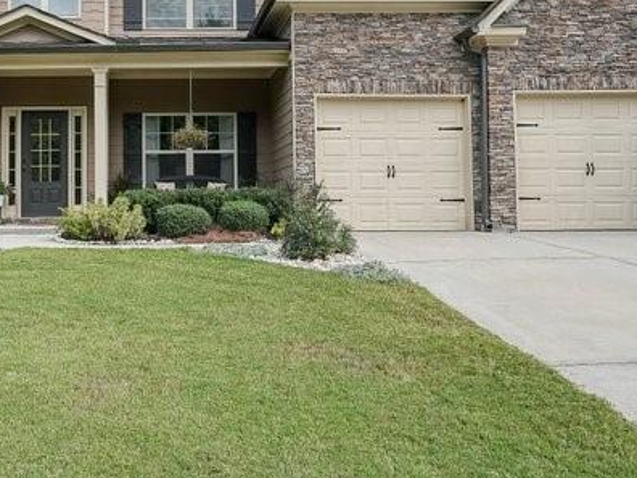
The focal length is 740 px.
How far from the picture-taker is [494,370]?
506 cm

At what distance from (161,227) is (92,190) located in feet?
12.5

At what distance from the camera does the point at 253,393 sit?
14.3 ft

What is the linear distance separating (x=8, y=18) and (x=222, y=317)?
894 cm

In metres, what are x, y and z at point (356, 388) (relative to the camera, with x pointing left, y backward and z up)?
(-0.18, -4.57, -0.86)

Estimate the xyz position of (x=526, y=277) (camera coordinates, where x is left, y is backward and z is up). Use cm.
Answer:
(-203, -825, -35)

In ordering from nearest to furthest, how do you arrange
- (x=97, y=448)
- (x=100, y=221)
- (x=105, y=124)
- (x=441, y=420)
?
(x=97, y=448)
(x=441, y=420)
(x=100, y=221)
(x=105, y=124)

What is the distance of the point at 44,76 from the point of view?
1383 cm

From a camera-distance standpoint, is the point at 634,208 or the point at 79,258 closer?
the point at 79,258

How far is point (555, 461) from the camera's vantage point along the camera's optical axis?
3.84 m

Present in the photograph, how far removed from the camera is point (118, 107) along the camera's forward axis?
14.4m

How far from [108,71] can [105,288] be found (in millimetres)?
7890

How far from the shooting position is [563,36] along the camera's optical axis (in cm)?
1322

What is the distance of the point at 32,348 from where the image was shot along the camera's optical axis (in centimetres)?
482

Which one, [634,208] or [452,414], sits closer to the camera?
[452,414]

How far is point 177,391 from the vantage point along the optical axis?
4.29 m

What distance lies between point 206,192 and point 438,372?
7546mm

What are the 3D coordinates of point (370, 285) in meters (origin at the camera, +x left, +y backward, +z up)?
(-0.44, -7.50, -0.43)

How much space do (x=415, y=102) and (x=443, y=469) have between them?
10266 millimetres

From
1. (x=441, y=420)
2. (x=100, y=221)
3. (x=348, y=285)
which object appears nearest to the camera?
(x=441, y=420)

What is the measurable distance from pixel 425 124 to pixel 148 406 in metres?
10.1

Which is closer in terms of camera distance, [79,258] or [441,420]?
[441,420]

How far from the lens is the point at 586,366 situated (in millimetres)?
5292
